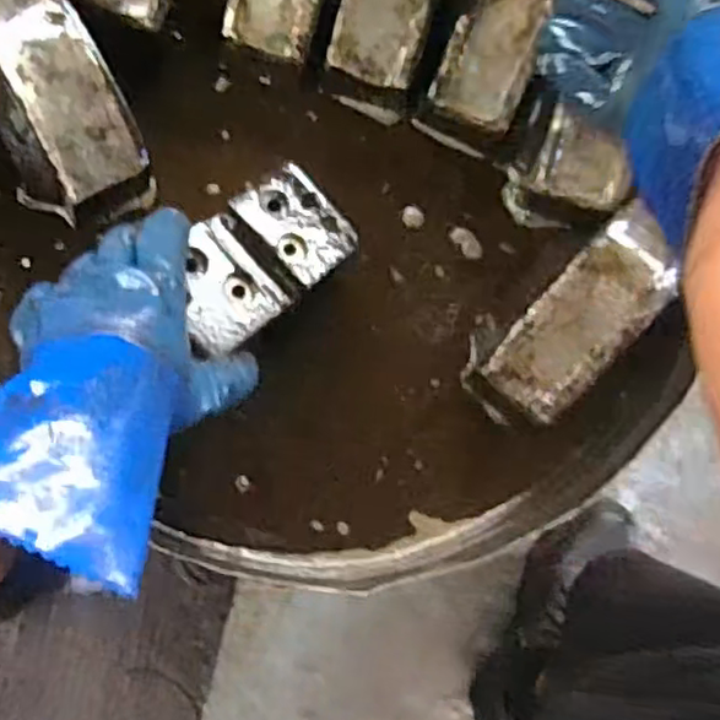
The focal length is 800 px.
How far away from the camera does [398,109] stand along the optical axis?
59.1 cm

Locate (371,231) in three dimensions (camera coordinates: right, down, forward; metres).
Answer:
(0.005, -0.093, 0.592)

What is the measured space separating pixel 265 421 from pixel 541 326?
19.9 cm

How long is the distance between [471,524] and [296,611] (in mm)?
356

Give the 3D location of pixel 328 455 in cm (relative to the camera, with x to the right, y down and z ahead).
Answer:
(-2.6, 7.0, 57.5)

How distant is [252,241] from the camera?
507 millimetres

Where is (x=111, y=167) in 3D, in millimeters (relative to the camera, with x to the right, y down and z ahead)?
(-164, -125, 508)

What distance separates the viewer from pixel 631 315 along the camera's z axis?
0.53 metres

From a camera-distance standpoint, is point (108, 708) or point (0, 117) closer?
point (0, 117)

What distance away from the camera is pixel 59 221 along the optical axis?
55.0 cm

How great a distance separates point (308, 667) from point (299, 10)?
0.65 meters

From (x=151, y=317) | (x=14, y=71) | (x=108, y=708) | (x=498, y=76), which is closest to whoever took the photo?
(x=151, y=317)

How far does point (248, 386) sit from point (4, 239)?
225 mm

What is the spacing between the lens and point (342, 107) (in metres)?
0.59

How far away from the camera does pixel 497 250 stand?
0.61m

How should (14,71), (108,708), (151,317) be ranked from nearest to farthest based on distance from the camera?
(151,317) → (14,71) → (108,708)

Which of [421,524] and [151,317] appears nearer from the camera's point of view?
[151,317]

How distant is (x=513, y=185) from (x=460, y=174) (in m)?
0.04

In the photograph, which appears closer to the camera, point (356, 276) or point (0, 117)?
point (0, 117)

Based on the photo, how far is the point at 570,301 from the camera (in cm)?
52.5

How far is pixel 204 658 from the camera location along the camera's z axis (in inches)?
32.87

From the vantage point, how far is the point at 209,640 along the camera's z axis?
0.84 metres

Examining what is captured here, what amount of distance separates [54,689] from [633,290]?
2.306ft
